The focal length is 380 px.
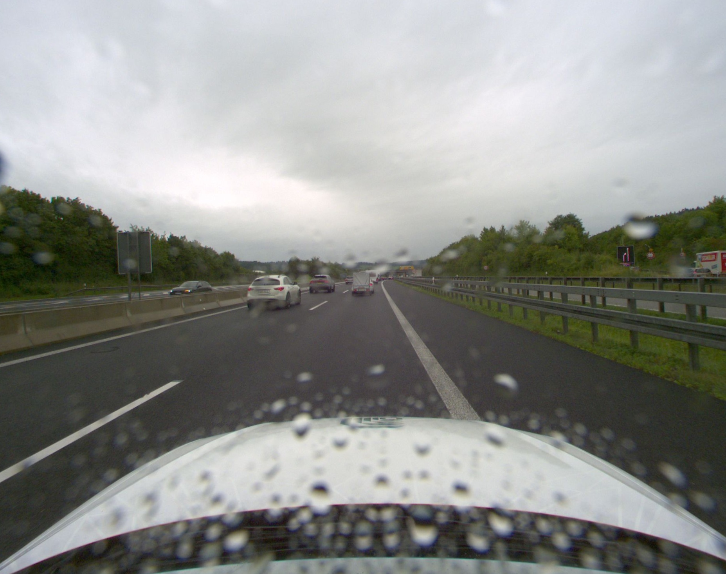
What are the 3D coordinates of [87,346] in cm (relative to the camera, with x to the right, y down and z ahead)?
(-620, 132, 869)

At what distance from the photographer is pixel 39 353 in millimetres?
8035

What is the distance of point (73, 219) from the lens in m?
51.1

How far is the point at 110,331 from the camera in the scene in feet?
37.2

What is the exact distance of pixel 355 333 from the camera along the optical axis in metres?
10.2

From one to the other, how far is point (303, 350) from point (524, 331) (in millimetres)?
5810

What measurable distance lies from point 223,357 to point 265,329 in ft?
12.5

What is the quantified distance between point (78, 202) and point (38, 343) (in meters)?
60.7

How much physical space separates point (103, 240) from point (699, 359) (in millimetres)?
68402

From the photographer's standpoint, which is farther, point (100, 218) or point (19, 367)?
point (100, 218)

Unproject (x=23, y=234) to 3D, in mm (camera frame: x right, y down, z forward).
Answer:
(-36644, -5615, 41259)

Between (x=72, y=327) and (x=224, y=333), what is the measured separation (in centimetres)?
382

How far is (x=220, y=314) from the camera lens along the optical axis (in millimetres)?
15942

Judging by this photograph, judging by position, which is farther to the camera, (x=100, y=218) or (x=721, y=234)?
(x=721, y=234)

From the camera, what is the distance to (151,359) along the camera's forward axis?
7.27m

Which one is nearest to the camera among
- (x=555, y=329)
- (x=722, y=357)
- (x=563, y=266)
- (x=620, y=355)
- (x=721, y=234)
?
(x=620, y=355)

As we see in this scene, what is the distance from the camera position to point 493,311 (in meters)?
15.2

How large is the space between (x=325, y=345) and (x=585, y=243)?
52.0 metres

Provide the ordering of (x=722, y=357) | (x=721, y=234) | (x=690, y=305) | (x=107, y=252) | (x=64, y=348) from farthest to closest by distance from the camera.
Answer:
(x=721, y=234), (x=107, y=252), (x=64, y=348), (x=722, y=357), (x=690, y=305)

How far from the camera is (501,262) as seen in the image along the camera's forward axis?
223ft

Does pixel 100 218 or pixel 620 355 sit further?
pixel 100 218

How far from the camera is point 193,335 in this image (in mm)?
10131

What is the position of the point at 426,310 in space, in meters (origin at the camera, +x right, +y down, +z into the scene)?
(2.73, 0.96, 16.33)
